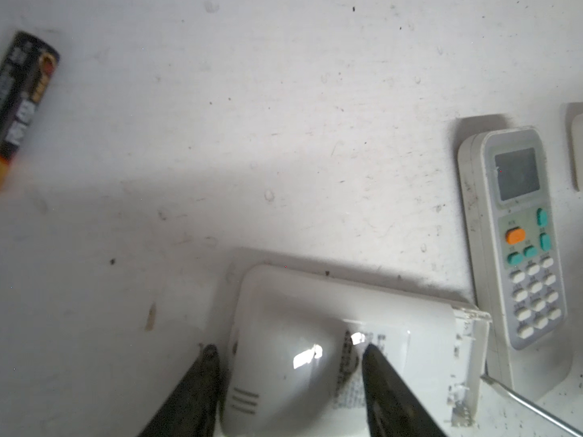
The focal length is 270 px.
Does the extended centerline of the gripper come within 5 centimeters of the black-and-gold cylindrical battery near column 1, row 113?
no

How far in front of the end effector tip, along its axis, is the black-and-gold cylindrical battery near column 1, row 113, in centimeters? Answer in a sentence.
Ignoring sideways offset, the black-and-gold cylindrical battery near column 1, row 113 is ahead of the fingertips along the gripper's pointing direction by 1.3 centimeters.

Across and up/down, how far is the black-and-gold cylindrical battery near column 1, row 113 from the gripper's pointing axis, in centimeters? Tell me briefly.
It's 7.5 centimeters left and 7.5 centimeters up.

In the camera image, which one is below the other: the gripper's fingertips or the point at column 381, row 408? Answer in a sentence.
In the camera image, the point at column 381, row 408 is below the gripper's fingertips.

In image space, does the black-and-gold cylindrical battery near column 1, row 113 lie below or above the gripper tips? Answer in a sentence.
In the 2D image, the black-and-gold cylindrical battery near column 1, row 113 is above the gripper tips.

